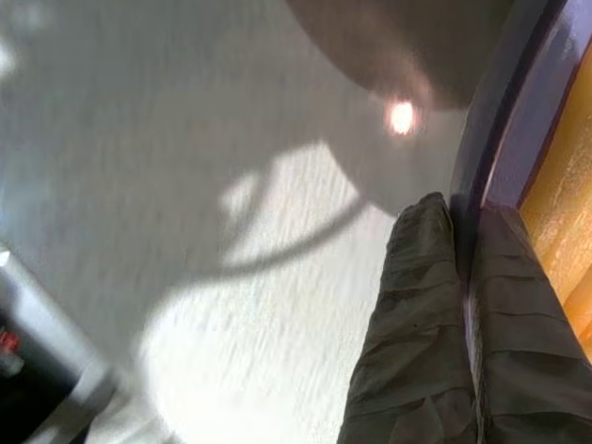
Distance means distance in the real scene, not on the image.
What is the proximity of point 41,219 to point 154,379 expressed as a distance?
84mm

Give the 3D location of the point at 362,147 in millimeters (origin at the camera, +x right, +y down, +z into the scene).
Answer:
(27, -30, 246)

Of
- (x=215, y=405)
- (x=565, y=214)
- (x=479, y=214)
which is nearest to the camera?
(x=479, y=214)

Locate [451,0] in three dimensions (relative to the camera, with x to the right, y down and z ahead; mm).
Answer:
(59, -84, 230)

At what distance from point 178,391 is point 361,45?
15.6cm

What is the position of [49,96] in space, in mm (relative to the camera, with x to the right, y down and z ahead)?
(-67, -35, 186)

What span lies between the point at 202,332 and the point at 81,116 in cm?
10.0

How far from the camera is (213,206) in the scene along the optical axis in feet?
0.74

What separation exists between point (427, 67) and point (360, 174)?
0.05 m

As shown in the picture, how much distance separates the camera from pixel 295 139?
0.23 m

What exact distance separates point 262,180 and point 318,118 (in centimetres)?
3.1

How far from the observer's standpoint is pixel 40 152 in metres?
0.19

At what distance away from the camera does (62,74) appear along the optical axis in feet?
0.60

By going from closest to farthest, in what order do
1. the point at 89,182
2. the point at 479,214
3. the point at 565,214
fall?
the point at 479,214
the point at 565,214
the point at 89,182

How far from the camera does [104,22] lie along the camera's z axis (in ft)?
0.60

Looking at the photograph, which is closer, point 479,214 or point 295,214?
point 479,214

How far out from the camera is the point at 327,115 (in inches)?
9.06

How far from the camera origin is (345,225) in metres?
0.26

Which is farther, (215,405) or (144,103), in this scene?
(215,405)

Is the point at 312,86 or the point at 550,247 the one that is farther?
the point at 312,86

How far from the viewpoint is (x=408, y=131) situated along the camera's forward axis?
0.25 m

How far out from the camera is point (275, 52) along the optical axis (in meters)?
0.21

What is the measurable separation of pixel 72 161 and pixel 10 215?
24mm
